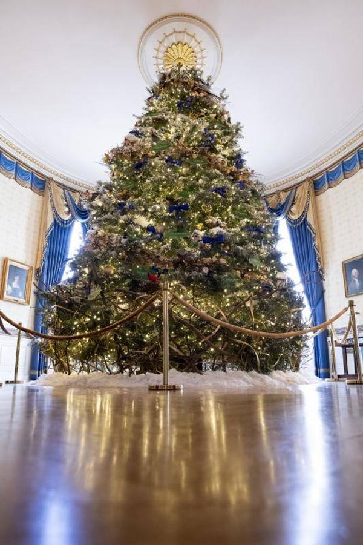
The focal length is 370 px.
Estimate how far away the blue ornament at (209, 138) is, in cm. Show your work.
Edge pixels: (208, 128), (208, 147)
Actual span ≈ 22.6 cm
Span in the image = 147 - 128 = 19 px
Depth = focal length × actual span / span in the image = 370 × 22.6 / 19 = 440.1 cm
